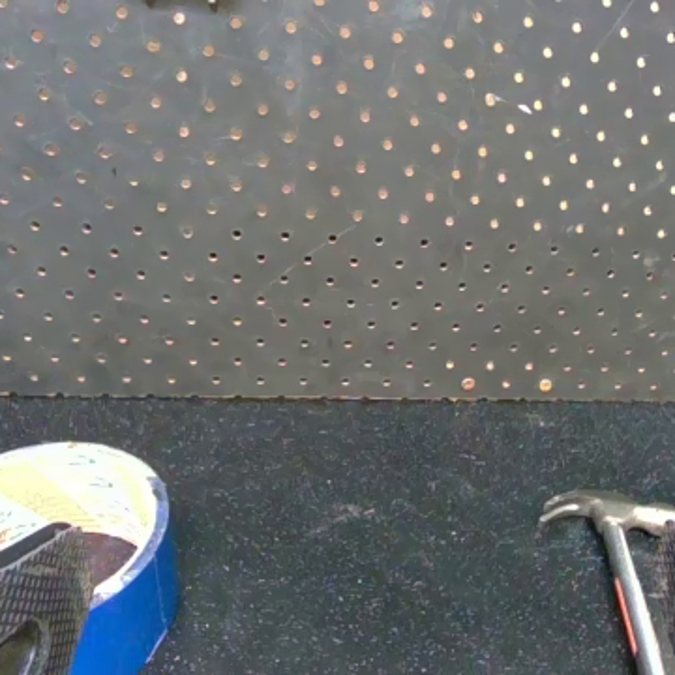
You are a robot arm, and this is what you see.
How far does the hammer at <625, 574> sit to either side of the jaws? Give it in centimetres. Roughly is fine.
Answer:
Right 11 centimetres.
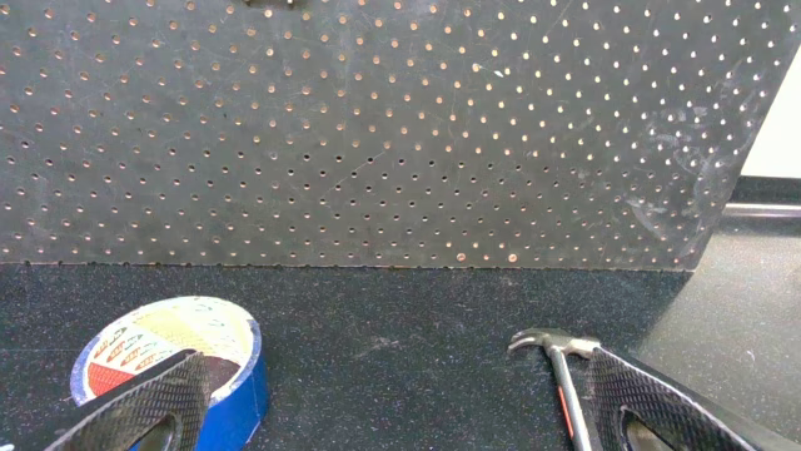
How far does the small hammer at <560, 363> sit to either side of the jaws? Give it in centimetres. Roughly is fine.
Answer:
Right 11 centimetres.
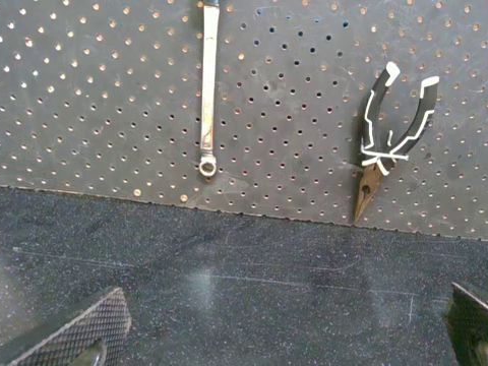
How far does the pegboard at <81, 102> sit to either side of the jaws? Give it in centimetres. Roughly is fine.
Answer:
Left 21 centimetres.
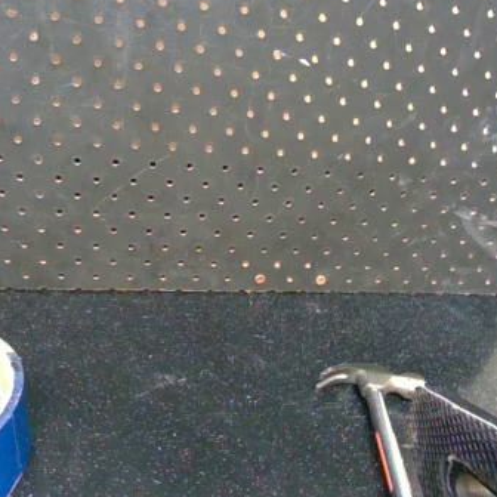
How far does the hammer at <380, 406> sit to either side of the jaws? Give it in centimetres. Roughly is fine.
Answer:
Right 11 centimetres.
